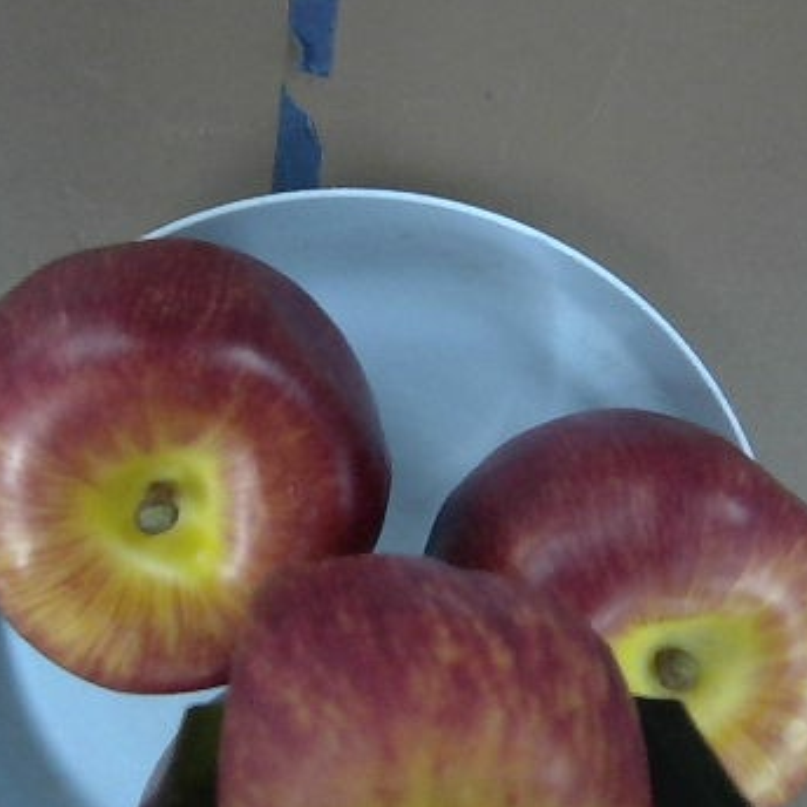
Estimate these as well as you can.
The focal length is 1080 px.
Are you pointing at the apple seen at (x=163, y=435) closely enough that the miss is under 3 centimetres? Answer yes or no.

No

